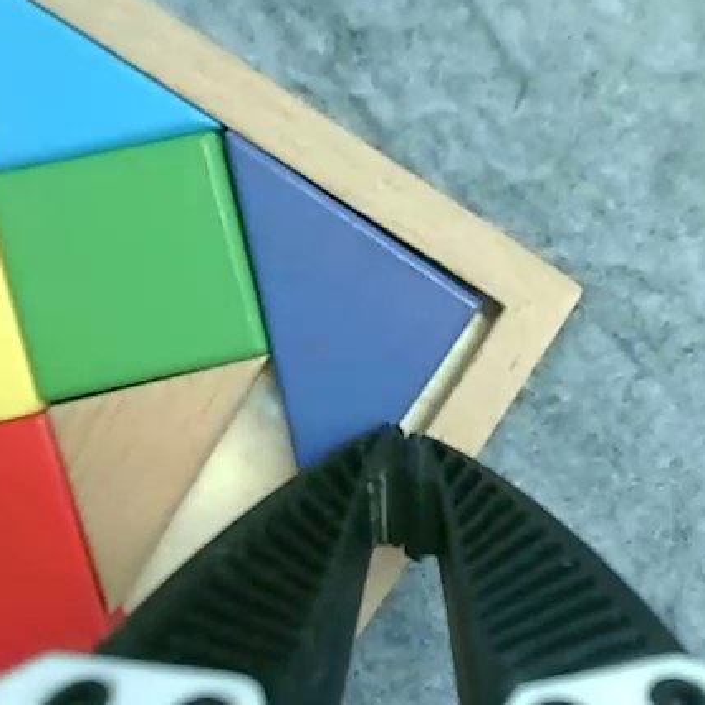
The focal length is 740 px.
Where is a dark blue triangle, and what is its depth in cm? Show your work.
Position in the image: (343, 310)
Edges: (261, 301), (429, 263)
Size in the image = √((429 − 261)² + (301 − 263)²) = 172 px
Real size ≈ 2.7 cm
Depth = focal length × real size / size in the image = 740 × 2.7 / 172 = 11.6 cm
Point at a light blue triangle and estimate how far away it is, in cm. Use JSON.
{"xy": [45, 75], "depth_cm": 11.4}
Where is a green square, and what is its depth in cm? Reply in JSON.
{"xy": [119, 267], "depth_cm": 11.7}
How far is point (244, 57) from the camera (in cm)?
12.1
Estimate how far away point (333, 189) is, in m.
0.118
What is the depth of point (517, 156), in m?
0.125
